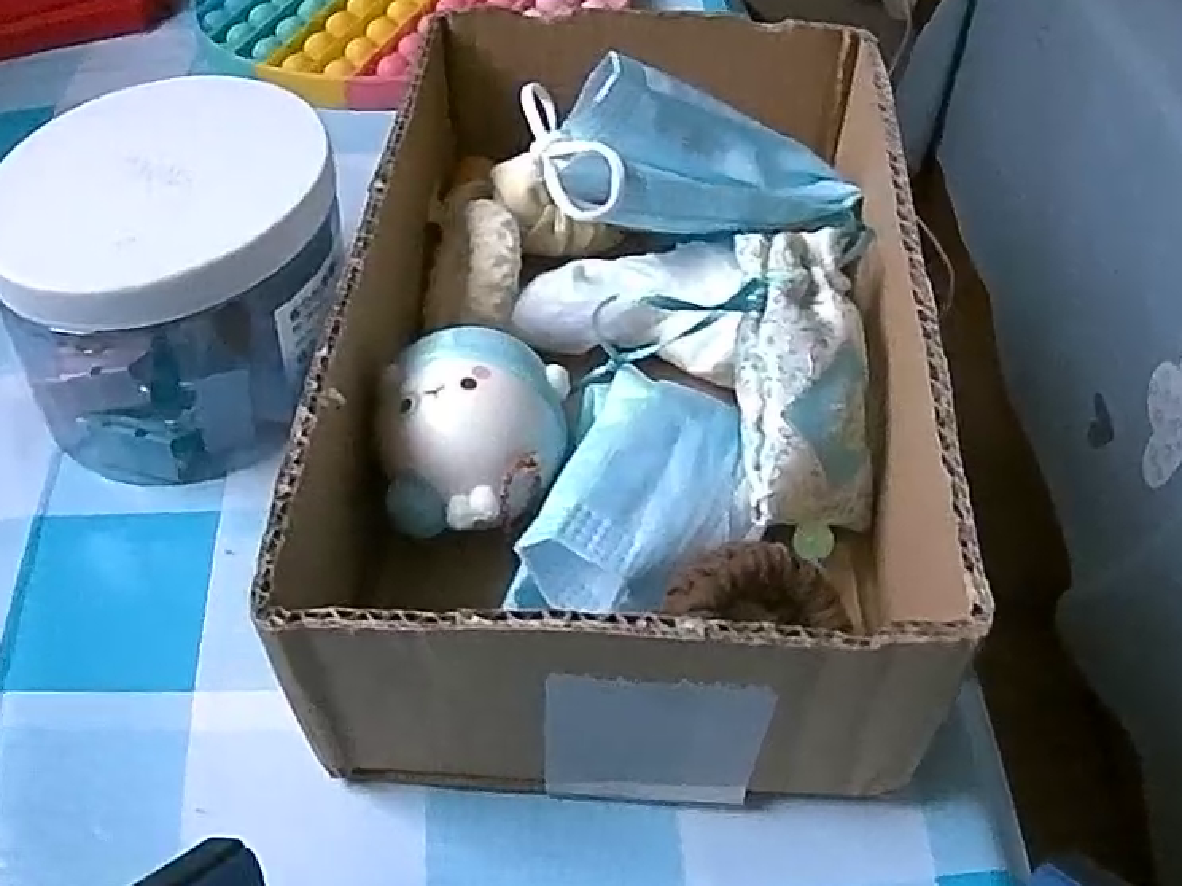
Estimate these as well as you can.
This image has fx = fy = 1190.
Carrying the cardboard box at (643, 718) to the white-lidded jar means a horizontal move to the left in the frame.
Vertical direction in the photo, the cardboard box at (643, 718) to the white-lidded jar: up.
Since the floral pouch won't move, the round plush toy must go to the right in the image to meet it.
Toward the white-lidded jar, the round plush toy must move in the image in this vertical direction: up.
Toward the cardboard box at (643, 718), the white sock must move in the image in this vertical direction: down.
